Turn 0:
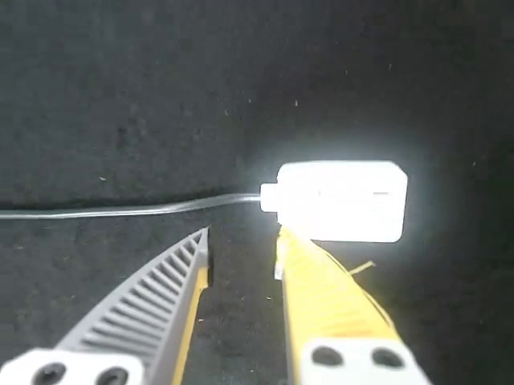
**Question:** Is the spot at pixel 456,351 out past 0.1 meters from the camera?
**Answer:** Yes

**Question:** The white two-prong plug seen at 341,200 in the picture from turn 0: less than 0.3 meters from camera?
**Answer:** Yes

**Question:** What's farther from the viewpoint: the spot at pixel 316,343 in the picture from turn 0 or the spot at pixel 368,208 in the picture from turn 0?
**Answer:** That's the spot at pixel 368,208 in the picture from turn 0.

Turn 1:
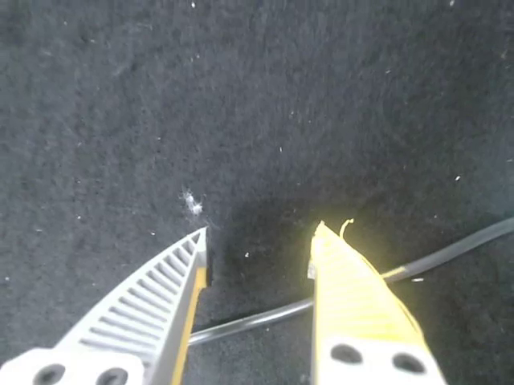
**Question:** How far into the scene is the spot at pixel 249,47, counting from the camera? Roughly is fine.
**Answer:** Close to 0.13 meters.

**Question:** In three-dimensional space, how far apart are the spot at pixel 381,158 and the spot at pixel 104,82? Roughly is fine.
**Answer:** My estimate is 0.10 meters.

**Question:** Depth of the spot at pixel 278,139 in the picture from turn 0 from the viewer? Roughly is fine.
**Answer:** That's 0.16 meters.

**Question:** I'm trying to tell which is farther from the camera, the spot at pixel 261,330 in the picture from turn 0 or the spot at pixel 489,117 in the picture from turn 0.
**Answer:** That would be the spot at pixel 261,330 in the picture from turn 0.

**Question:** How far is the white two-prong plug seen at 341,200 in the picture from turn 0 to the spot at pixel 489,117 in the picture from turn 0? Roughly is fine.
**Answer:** About 0.07 meters.

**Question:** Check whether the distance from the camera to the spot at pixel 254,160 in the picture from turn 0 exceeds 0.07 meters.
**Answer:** Yes

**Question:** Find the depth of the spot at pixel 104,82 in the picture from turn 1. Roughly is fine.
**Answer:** It's about 0.13 meters away.

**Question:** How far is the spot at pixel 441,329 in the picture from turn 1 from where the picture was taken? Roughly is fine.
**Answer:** I'd say 0.14 meters.

